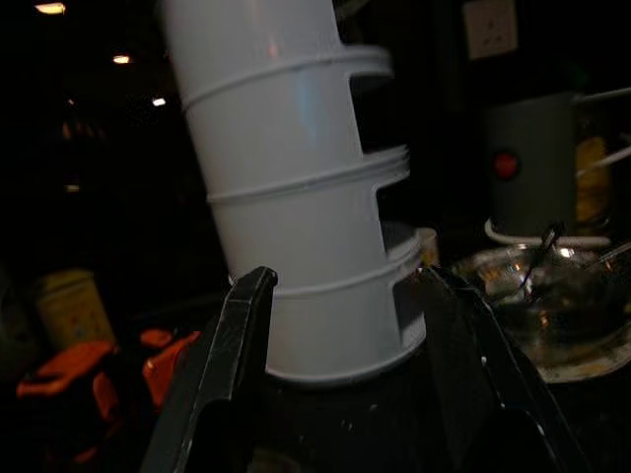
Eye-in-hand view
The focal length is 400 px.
Point (33,402) is at a depth of 37 cm.
The camera is separated from point (307,405) by 40 cm.
Looking through the camera, point (368,265) is about 39 cm away.
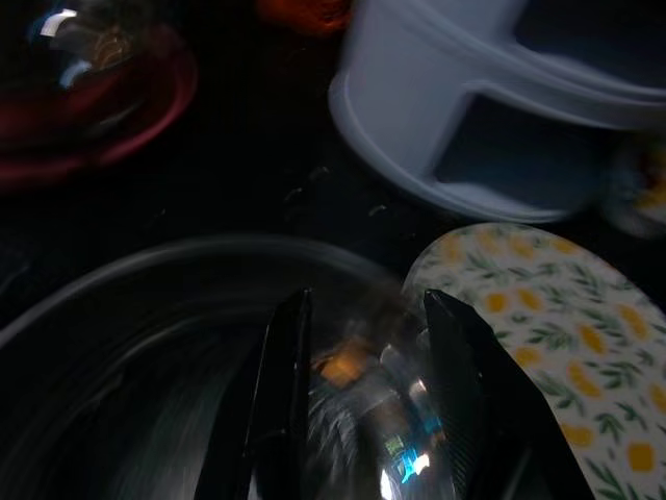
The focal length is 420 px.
Point (111,158) is at a depth of 24 cm.
The camera is separated from point (252,425) by 7 cm.
Looking through the camera, point (207,311) is about 21 cm away.
